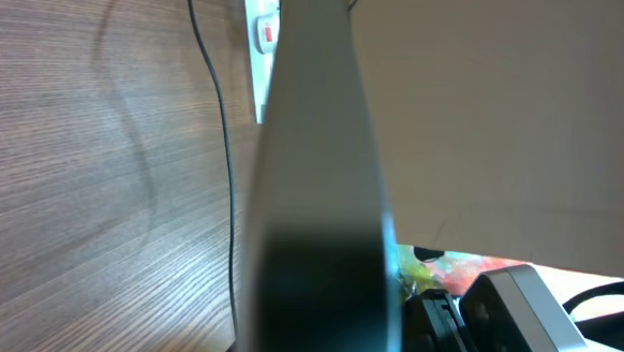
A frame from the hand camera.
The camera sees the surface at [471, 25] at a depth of 28 inches.
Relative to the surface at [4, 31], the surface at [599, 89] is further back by 17 inches.
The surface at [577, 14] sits 25 inches from the camera.
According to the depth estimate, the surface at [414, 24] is 29 inches from the camera.
